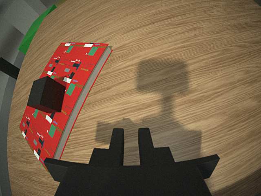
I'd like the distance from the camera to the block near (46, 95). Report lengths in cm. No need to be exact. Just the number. 14
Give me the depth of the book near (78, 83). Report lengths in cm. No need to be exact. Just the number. 17
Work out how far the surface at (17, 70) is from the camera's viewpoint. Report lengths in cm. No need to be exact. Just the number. 121
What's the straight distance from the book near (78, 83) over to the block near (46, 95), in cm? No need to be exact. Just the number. 5
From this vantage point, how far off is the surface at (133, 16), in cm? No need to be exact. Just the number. 21
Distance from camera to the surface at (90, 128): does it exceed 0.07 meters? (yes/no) yes
